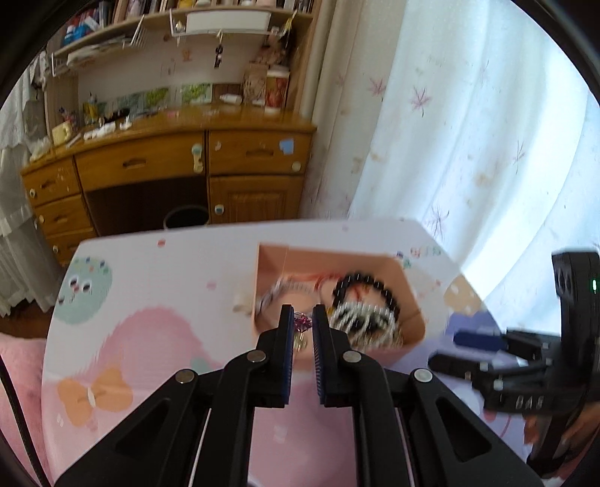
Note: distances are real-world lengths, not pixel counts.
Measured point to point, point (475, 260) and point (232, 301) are 15.9 in apart.
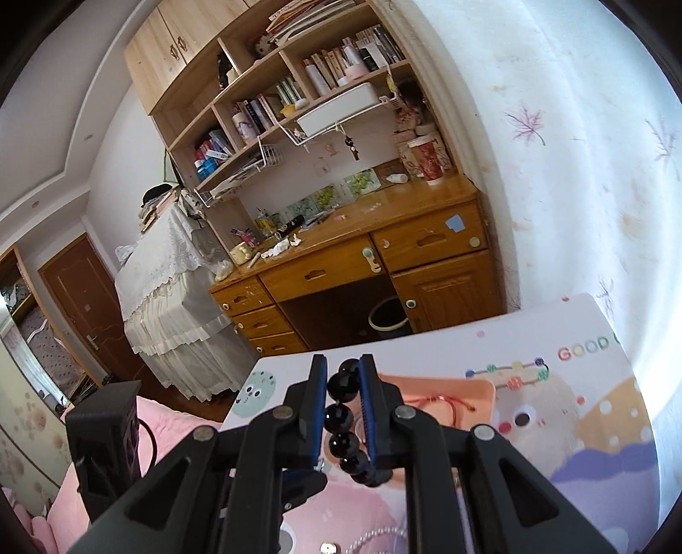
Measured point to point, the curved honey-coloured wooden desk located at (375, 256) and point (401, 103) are 26.4 in apart.
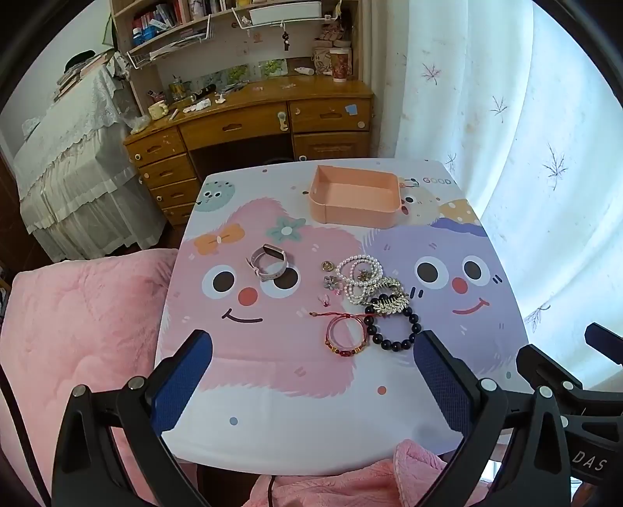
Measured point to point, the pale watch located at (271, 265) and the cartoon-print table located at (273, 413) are 9.6 in apart.
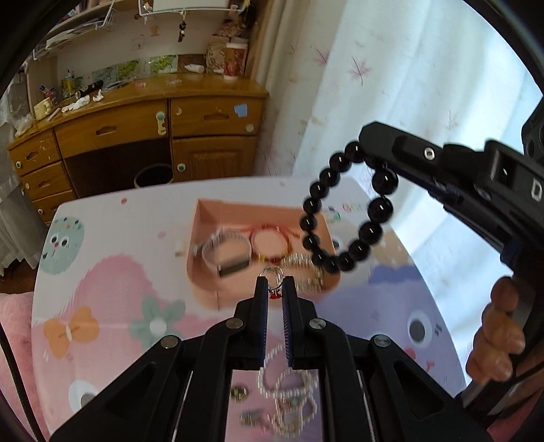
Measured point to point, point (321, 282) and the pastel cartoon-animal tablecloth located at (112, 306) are 10.6 in apart.
